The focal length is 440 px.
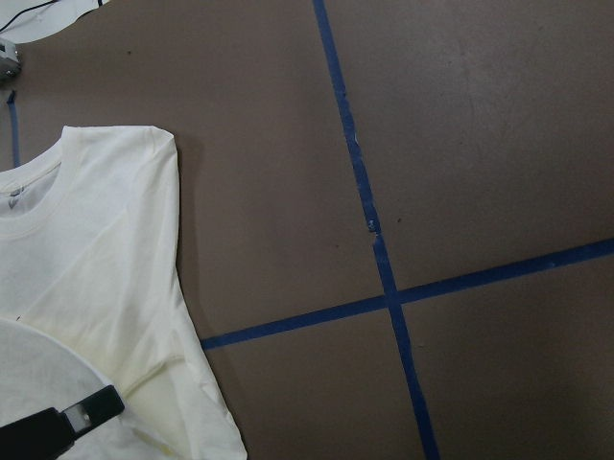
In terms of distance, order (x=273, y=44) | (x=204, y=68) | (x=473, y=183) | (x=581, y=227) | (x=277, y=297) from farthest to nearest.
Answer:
(x=204, y=68) > (x=273, y=44) > (x=277, y=297) > (x=473, y=183) > (x=581, y=227)

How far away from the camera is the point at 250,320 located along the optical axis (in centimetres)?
38.2

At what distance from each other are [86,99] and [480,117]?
0.418 metres

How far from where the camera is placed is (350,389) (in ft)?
1.116

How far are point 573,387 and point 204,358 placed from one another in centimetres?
28.3

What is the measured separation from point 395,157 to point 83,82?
1.230 feet

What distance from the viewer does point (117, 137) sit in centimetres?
47.1

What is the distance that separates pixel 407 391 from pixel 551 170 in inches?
7.42

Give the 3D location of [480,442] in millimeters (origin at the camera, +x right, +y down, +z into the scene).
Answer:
(117, 146, 303)

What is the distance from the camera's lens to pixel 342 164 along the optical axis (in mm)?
370

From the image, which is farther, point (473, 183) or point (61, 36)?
point (61, 36)

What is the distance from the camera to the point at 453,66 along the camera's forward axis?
0.346 meters

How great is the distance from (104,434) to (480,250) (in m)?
0.375

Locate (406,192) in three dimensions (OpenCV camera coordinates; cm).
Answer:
(7.7, -2.8, 34.6)

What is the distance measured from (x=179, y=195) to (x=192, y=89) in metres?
0.109

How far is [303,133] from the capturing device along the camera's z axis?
38.9 cm

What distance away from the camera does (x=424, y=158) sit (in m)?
0.344

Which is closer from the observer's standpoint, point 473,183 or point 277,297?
point 473,183

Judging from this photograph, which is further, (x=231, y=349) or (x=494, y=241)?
(x=231, y=349)

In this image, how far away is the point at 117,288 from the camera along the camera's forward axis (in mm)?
444

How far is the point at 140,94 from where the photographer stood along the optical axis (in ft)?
1.542

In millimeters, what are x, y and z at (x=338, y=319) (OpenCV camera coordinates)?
(24, 72, 352)

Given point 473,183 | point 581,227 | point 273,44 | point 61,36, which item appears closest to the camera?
point 581,227
